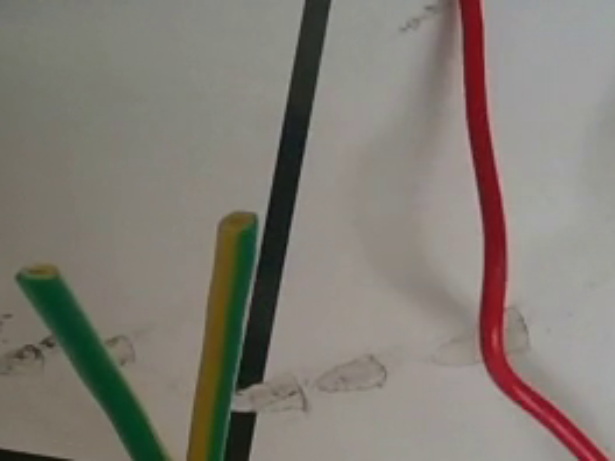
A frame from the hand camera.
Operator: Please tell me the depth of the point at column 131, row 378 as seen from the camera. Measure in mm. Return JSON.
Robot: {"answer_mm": 131}
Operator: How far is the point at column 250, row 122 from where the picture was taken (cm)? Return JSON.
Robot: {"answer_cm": 13.6}
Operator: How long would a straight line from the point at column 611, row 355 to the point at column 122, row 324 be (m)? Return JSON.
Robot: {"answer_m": 0.075}
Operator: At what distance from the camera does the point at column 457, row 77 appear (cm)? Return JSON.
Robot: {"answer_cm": 14.3}
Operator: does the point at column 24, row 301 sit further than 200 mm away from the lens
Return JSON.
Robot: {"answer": false}
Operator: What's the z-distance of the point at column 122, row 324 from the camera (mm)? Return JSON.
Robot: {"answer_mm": 131}
